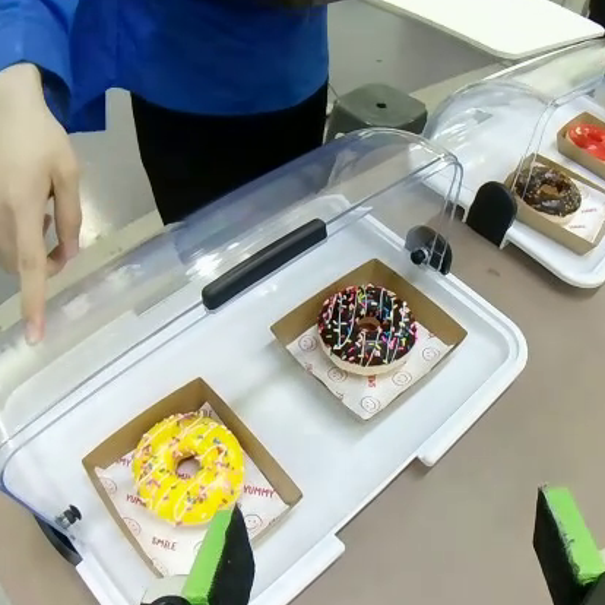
Question: Give your best guess for how wide the sprinkled donut seen at 366,325 is. Answer in a sentence.
Answer: The physical width of the sprinkled donut seen at 366,325 comes out to 89 millimetres.

Question: closest to cam between the sprinkled donut seen at 366,325 and the chocolate sprinkle donut seen at 544,187? Answer in a sentence.
Answer: For the sprinkled donut seen at 366,325 versus the chocolate sprinkle donut seen at 544,187, closer to the camera is the sprinkled donut.

